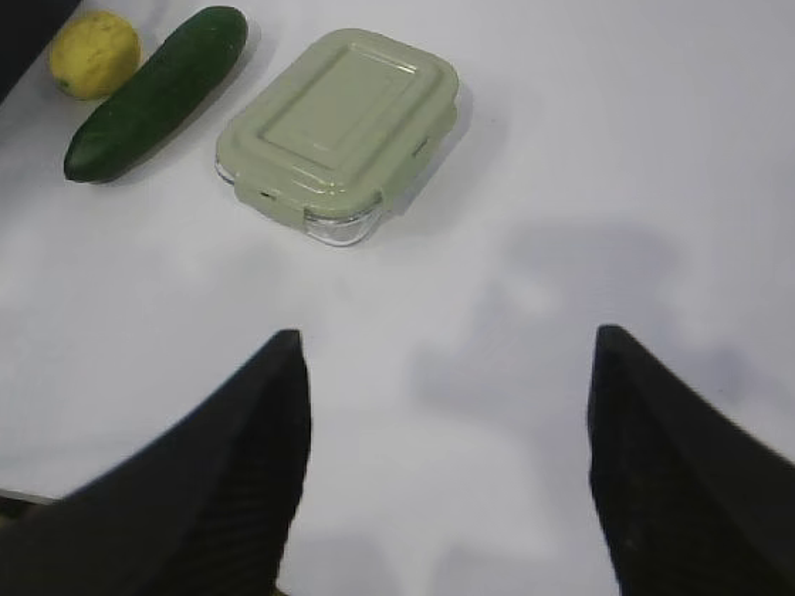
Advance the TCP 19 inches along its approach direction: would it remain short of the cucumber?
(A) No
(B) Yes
(A) No

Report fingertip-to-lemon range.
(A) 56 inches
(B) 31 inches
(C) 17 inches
(C) 17 inches

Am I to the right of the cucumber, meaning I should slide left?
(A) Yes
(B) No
(A) Yes

